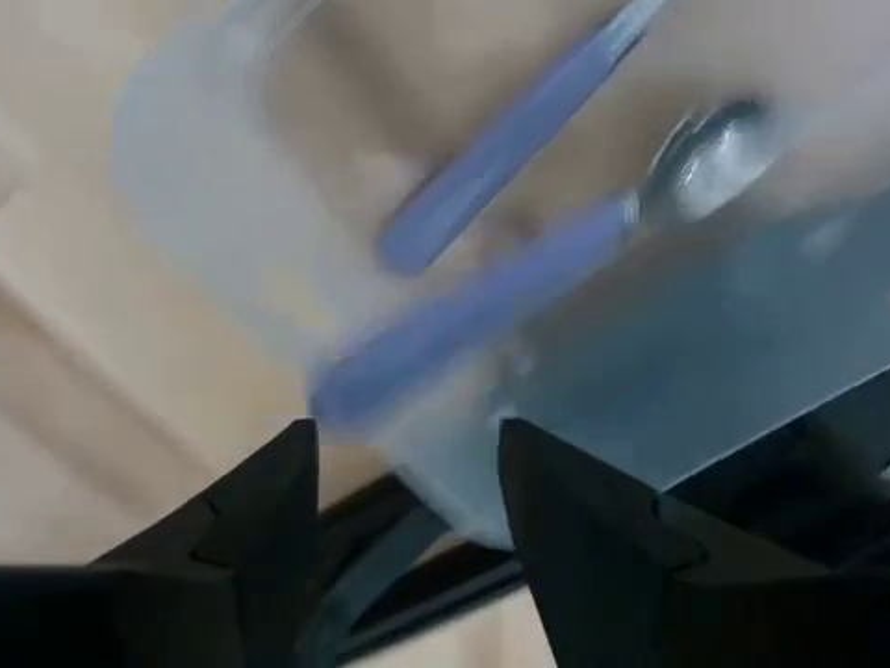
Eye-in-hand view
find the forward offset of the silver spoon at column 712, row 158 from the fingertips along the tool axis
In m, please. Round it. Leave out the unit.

0.09

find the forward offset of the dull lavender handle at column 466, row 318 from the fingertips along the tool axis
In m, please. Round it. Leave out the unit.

0.09

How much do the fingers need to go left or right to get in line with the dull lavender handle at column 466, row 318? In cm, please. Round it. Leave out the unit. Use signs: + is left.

-2

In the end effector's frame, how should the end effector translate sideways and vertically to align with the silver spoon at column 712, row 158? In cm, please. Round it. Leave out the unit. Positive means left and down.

[-9, -4]

